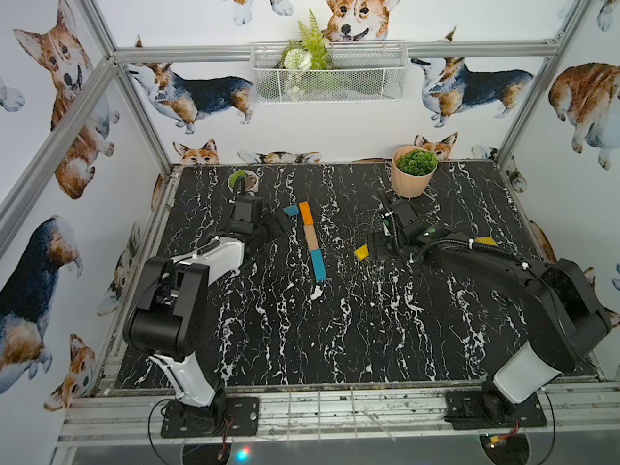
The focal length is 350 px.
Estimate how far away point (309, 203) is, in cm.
112.6
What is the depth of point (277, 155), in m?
1.26
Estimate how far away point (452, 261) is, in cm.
60.5
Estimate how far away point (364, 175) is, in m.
1.22
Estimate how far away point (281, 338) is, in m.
0.86
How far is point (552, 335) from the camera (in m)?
0.46
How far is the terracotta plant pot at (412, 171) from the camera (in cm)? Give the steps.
Physical span ≈ 13.3 cm
Opposite edges: (390, 171), (435, 171)
Span in the image = 435 − 390 = 45 px
Distance = focal length × physical span / span in the image = 350 × 13.3 / 45 = 103.4 cm
